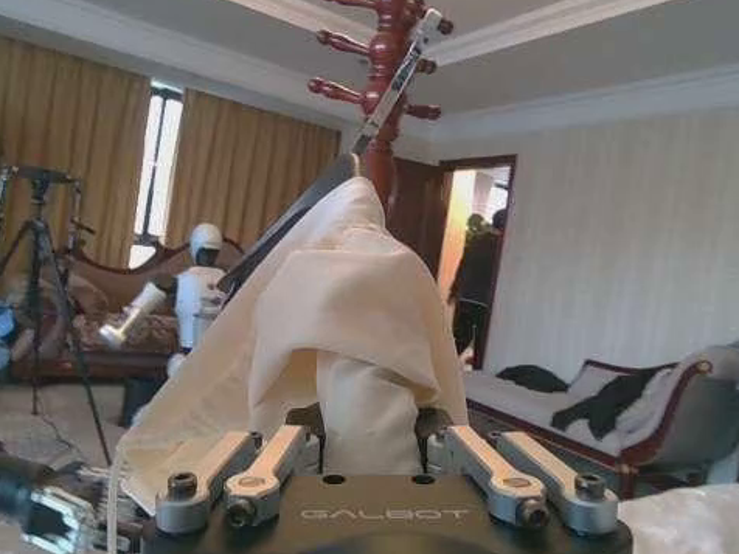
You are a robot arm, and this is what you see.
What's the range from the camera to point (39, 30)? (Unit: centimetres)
Around 403.6 centimetres.
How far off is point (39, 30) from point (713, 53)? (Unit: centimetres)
424.3 centimetres
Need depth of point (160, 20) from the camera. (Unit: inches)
166.2 inches or so.
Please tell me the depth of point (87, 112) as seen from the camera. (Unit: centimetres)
I'd estimate 470.3 centimetres.
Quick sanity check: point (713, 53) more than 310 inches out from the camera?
Nope
